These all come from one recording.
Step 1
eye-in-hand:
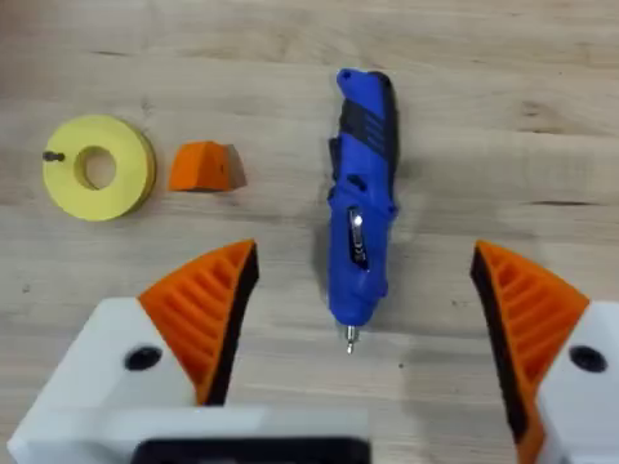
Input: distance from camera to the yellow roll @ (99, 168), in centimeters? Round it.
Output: Approximately 43 cm.
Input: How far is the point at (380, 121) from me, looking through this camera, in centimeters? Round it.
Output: Approximately 37 cm.
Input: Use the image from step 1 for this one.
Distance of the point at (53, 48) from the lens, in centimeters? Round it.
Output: Approximately 43 cm.
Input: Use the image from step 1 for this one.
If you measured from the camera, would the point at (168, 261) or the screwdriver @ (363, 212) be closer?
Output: The screwdriver @ (363, 212).
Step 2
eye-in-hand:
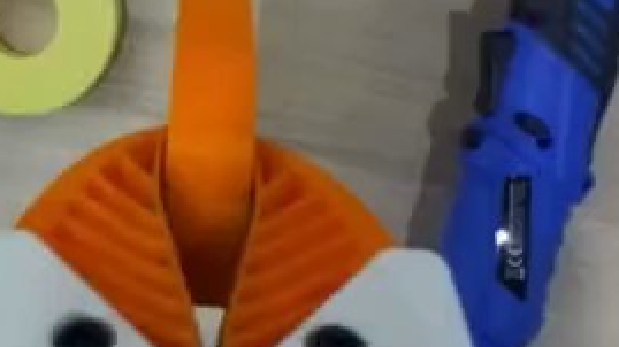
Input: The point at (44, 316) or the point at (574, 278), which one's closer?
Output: The point at (44, 316).
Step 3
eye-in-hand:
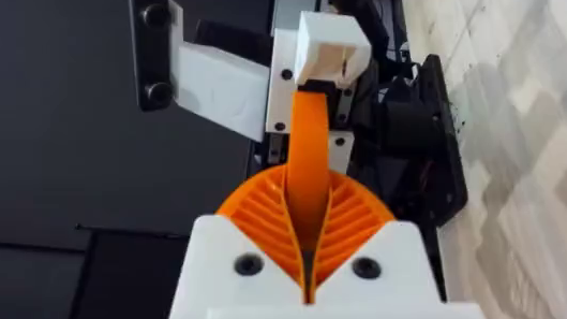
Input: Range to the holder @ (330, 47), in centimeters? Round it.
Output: Approximately 20 cm.
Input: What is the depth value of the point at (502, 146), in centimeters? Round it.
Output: Approximately 32 cm.
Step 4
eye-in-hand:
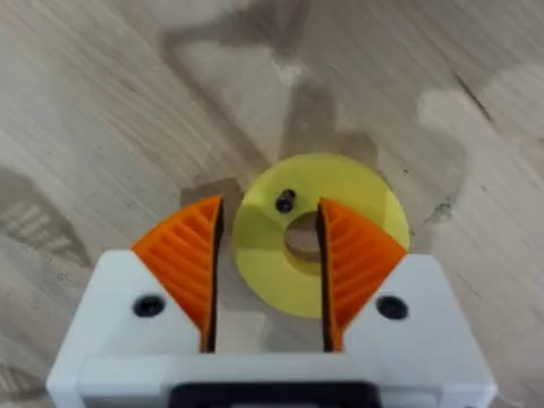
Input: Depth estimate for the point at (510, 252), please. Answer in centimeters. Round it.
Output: Approximately 23 cm.
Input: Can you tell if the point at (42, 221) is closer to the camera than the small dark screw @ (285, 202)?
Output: No.
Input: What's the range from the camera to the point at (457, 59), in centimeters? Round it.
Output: Approximately 20 cm.
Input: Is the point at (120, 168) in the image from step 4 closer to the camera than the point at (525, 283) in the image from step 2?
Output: Yes.
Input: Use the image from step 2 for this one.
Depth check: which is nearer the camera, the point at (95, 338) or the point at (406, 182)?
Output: The point at (95, 338).
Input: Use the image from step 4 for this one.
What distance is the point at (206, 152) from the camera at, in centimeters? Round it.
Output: Approximately 22 cm.
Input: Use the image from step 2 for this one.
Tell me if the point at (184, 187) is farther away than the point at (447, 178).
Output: No.
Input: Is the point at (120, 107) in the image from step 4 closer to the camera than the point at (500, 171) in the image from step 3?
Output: Yes.
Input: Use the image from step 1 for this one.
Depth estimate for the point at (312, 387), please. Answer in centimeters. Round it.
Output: Approximately 43 cm.
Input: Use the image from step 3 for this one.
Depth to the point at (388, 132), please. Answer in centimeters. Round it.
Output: Approximately 41 cm.
